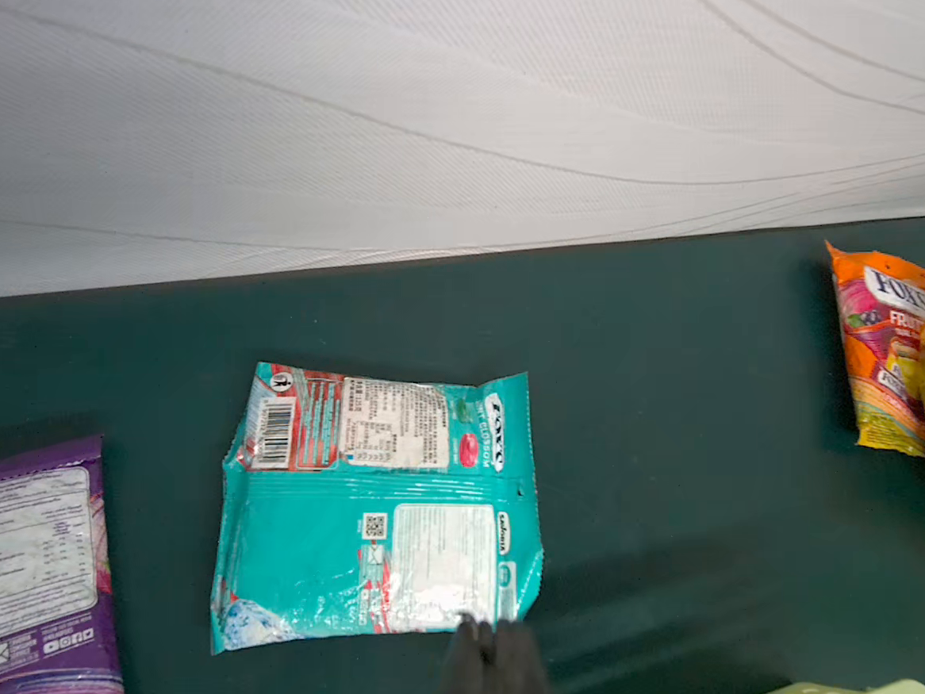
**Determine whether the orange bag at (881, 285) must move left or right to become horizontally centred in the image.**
Left

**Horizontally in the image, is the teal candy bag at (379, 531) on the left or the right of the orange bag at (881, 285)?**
Left

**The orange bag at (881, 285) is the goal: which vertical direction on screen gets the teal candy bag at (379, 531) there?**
Up

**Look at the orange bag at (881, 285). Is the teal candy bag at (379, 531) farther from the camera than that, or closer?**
Closer

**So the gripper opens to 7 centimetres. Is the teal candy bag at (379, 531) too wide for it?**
Yes

